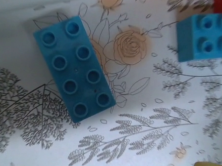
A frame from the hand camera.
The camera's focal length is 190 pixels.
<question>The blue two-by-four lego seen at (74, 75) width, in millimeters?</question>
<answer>31 millimeters.</answer>
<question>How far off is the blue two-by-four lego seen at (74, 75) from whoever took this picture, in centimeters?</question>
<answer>12.4 centimeters.</answer>
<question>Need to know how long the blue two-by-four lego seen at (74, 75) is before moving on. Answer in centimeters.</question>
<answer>6.3 centimeters.</answer>
